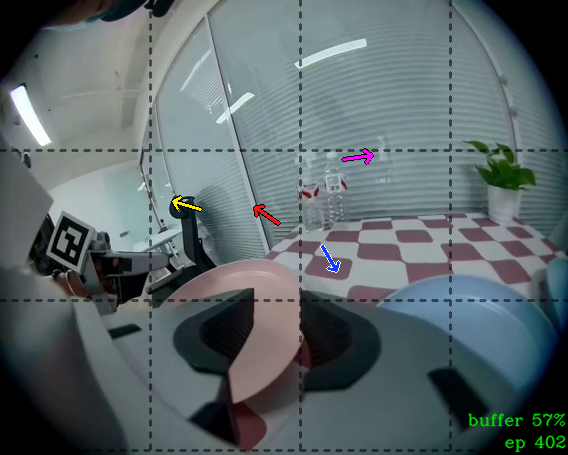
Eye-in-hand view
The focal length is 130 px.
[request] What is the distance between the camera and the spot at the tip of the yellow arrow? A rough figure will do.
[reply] Close to 79 cm.
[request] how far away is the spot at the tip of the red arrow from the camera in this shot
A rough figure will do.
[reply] Estimated at 63 cm.
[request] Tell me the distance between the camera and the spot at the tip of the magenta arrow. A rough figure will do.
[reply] It's 33 cm away.
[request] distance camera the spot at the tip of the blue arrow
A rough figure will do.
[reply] It's 23 cm away.
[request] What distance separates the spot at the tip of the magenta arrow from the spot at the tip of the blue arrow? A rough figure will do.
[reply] Roughly 36 cm in a straight line.
